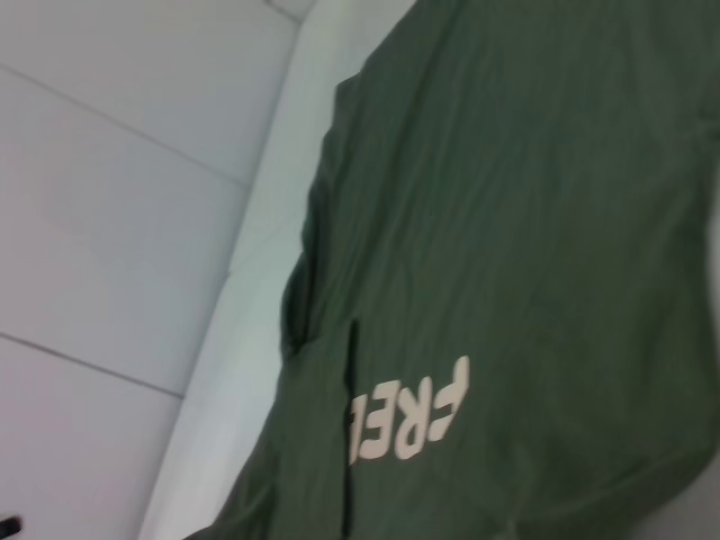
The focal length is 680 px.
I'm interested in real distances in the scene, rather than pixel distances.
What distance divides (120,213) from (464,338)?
2.643ft

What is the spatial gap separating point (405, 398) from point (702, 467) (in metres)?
0.21

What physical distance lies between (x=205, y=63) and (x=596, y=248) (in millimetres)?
1015

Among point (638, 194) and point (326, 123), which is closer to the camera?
point (638, 194)

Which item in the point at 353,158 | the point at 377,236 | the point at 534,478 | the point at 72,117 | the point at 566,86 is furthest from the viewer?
the point at 72,117

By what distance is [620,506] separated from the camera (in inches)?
10.50

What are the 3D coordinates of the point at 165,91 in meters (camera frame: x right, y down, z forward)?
(-0.336, -0.307, 1.150)

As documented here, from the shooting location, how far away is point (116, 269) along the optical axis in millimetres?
1041

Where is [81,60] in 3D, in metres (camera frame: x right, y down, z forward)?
(-0.451, -0.341, 1.091)

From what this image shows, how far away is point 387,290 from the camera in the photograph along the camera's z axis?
52.5 centimetres

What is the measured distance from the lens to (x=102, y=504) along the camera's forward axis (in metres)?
0.95

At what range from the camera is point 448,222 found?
48.0 centimetres

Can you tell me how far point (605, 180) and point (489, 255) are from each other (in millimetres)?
90

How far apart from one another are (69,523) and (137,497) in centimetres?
9.2

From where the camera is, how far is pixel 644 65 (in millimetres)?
356

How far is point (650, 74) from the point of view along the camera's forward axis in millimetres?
348

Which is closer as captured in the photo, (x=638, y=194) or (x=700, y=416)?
(x=700, y=416)

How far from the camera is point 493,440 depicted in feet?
1.12

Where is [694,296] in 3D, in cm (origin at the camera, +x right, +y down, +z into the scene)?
(12.9, 0.9, 27.1)

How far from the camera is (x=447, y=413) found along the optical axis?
0.39 metres

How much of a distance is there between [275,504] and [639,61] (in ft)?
1.33

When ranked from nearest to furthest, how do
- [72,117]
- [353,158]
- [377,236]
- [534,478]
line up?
[534,478]
[377,236]
[353,158]
[72,117]

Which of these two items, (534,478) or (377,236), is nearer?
(534,478)
